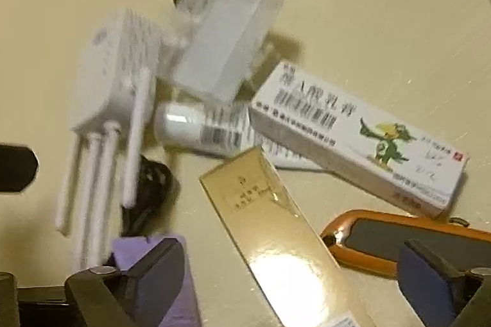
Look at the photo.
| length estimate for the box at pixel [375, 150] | 5.0 inches |
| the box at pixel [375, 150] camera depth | 10.3 inches |
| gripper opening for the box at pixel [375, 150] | 1.7 inches |
